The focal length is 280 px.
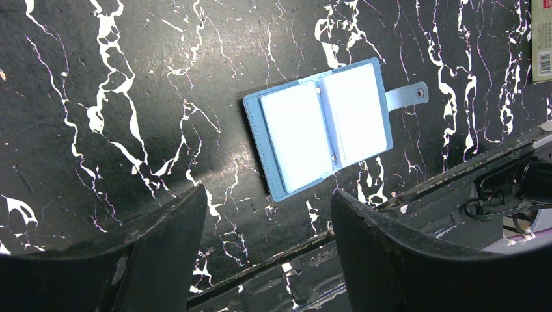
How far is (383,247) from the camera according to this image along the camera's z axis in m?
0.081

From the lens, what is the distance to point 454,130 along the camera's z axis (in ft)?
1.172

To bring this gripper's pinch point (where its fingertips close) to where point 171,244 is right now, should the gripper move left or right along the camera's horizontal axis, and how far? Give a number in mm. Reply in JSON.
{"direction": "left", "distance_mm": 33}

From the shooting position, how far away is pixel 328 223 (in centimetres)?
31.5

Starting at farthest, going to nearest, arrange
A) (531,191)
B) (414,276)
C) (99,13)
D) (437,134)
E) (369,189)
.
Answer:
(531,191) > (437,134) > (369,189) > (99,13) > (414,276)

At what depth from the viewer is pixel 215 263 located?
27.6 centimetres

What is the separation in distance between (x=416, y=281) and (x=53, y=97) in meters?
0.256

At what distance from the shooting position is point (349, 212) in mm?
114

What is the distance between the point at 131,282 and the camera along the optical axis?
7.2 centimetres

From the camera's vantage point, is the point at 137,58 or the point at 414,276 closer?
the point at 414,276

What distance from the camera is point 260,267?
0.972ft

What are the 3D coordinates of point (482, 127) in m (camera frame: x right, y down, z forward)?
(0.284, -0.042, 0.375)

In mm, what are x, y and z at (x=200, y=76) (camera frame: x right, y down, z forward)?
(-61, -71, 242)

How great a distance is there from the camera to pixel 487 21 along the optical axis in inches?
13.61

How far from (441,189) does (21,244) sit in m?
0.448

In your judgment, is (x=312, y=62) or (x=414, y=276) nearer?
(x=414, y=276)

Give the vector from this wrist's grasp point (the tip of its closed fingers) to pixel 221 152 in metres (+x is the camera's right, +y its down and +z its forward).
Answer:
(-0.043, -0.024, 0.110)

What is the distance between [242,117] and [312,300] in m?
0.227

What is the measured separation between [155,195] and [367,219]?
0.200 m

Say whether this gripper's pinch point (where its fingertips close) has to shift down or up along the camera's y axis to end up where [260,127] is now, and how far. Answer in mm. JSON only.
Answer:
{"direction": "up", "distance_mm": 45}

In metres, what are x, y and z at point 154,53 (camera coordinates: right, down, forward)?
(-0.094, -0.085, 0.227)

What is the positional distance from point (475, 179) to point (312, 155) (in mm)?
272

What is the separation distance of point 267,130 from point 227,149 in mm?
42

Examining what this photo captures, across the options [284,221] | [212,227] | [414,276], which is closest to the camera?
[414,276]

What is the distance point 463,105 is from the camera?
0.356m

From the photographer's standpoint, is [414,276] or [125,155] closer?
[414,276]

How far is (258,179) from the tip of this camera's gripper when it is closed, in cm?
12.8
